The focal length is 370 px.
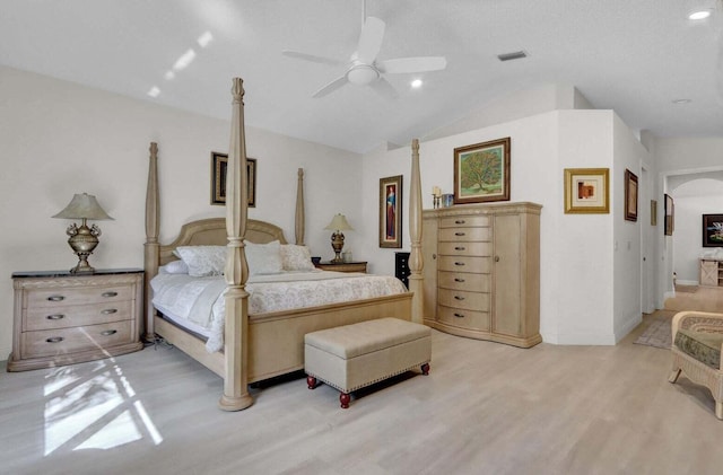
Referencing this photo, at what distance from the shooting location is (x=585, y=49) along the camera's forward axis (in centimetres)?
357

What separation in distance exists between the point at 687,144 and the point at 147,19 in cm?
745

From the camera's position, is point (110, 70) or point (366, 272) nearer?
point (110, 70)

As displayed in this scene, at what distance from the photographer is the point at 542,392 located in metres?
2.71

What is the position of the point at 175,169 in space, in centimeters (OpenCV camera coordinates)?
(-215, -79, 425)

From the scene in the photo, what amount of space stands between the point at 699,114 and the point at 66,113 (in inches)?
289

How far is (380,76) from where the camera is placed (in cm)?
289

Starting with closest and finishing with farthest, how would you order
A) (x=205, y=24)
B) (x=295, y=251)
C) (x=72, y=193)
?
(x=205, y=24) < (x=72, y=193) < (x=295, y=251)

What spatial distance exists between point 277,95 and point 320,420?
11.5ft

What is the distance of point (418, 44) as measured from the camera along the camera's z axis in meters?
3.61

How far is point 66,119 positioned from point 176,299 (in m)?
2.17

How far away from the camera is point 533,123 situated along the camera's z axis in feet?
13.9

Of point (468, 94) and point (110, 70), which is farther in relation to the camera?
point (468, 94)

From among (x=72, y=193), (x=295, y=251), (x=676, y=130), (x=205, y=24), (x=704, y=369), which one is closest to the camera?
(x=704, y=369)

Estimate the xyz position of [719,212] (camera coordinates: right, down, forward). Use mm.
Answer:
(9029, -628, 9266)

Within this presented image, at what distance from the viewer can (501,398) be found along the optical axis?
2.59 m

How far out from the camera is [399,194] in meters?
5.74

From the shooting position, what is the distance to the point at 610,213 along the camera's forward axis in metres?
4.02

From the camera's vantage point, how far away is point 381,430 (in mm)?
2162

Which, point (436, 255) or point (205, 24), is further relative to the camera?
point (436, 255)

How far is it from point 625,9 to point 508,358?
3.11 metres

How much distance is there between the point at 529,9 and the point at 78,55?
395 cm

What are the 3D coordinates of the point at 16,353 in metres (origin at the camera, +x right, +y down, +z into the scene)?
(-2.86, 0.96, 3.04)
